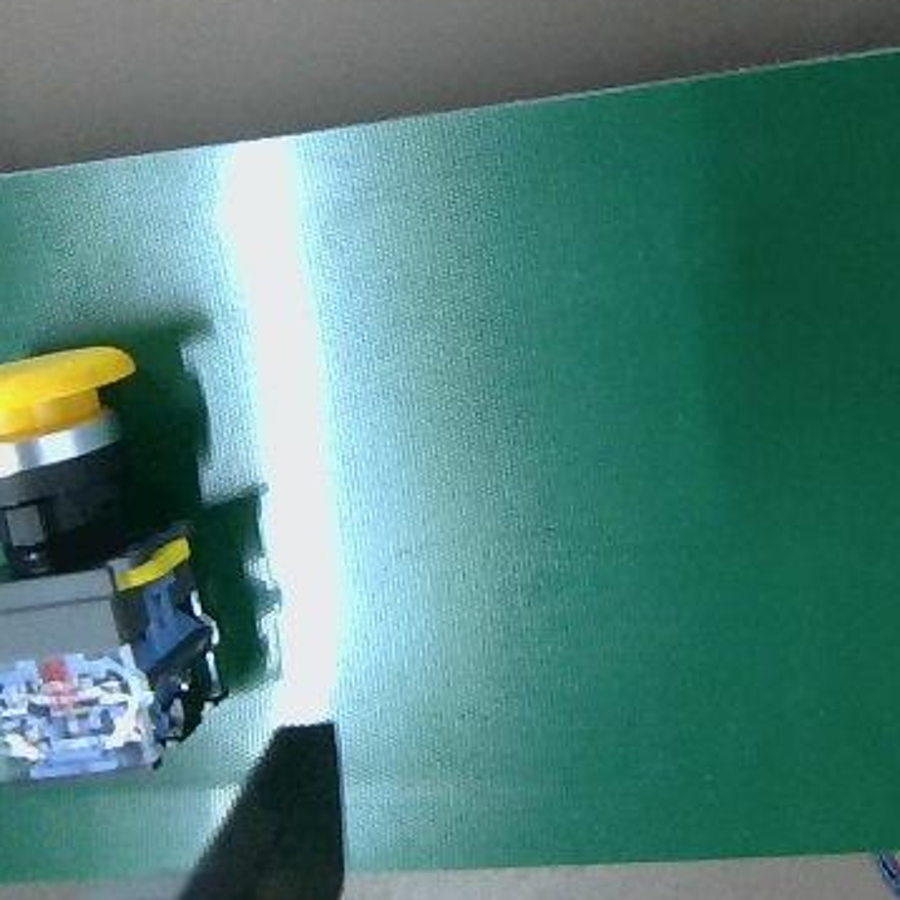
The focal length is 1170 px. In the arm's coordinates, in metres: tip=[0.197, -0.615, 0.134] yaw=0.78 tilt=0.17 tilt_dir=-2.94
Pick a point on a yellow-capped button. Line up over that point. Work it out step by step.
Yellow-capped button: at (41, 393)
Where the gripper would land: (715, 614)
Gap right in the image ≈ -0.125 m
Gap up in the image ≈ 0.045 m
Image right, in the arm's axes = (cos(yaw), sin(yaw)) = (cos(0.78), sin(0.78)) = (0.711, 0.703)
Image up, in the arm's axes = (-sin(yaw), cos(yaw)) = (-0.703, 0.711)
Move = gap right × image right + gap up × image up = -0.125 × (0.711, 0.703) + 0.045 × (-0.703, 0.711) = (-0.121, -0.056) m
New position = tip + move = (0.197, -0.615) + (-0.121, -0.056) = (0.076, -0.671) m
Length of the move = √((-0.121)² + (-0.056)²) = 0.133 m
Lined up to begin with (within 0.02 m)? 0.133 ≥ 0.02, so no
